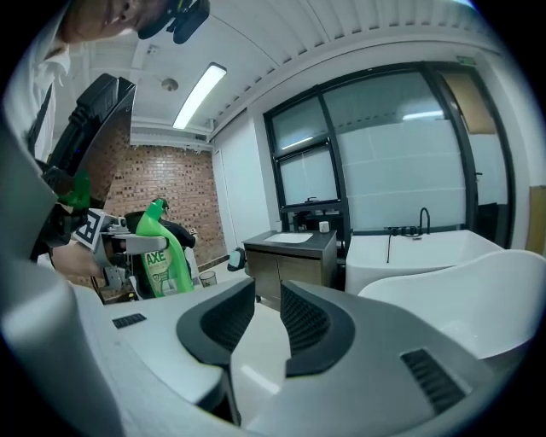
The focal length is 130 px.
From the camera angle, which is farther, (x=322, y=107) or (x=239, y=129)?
(x=239, y=129)

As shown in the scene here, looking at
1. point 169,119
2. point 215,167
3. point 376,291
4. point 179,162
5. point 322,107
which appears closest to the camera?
point 376,291

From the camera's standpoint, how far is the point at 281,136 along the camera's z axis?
184.1 cm

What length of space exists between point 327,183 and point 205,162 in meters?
2.359

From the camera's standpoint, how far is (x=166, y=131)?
172.2cm

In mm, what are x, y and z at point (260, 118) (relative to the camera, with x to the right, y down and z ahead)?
(-152, -1595, 1790)

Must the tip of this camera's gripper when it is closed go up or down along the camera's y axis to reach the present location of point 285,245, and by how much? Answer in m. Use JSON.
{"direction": "down", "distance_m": 0.158}

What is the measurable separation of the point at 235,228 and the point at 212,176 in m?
1.223

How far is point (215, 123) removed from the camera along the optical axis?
2.072m

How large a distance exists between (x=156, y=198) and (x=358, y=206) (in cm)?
294.2

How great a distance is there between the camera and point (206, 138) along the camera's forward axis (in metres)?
2.419

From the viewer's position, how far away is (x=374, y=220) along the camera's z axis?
1.290 meters

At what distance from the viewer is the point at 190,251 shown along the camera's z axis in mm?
1725

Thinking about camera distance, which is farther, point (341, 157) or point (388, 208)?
point (341, 157)

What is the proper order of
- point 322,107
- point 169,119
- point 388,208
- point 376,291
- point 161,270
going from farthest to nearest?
1. point 169,119
2. point 322,107
3. point 388,208
4. point 376,291
5. point 161,270

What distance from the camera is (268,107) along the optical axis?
1.717 metres

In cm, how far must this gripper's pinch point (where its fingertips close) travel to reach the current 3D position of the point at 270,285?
116.0

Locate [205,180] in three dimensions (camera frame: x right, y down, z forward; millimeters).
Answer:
(-1314, -743, 2418)

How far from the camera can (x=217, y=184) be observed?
251.7cm

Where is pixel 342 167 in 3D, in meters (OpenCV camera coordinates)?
(0.874, -0.598, 1.393)

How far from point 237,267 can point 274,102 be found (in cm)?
277.1

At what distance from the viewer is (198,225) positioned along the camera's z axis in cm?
228.4

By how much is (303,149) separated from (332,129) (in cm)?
45.3

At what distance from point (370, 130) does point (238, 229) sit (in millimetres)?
2440

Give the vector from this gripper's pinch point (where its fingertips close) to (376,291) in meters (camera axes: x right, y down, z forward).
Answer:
(0.633, 0.384, 0.466)

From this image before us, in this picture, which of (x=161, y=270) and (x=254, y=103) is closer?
(x=161, y=270)

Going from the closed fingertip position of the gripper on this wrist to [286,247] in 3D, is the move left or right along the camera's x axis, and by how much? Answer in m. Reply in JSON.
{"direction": "right", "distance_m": 0.124}
